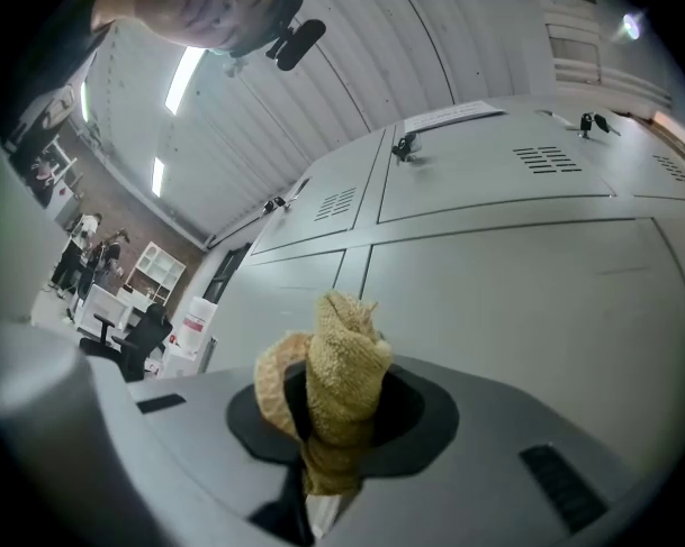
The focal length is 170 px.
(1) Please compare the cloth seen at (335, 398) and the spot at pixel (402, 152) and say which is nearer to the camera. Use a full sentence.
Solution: Of the spot at pixel (402, 152) and the cloth seen at (335, 398), the one nearer the lens is the cloth seen at (335, 398).
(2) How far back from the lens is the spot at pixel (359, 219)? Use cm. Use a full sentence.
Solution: Seen from the camera, the spot at pixel (359, 219) lies at a depth of 20.2 cm.
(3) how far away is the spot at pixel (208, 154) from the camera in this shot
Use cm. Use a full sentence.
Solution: The camera sees the spot at pixel (208, 154) at a depth of 167.9 cm.
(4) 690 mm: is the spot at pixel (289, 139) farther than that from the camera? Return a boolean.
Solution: True
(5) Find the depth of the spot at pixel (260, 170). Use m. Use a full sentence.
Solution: The spot at pixel (260, 170) appears at a camera distance of 1.848 m.
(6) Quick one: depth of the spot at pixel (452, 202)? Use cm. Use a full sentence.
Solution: From the viewpoint of this photo, the spot at pixel (452, 202) is 13.9 cm away.
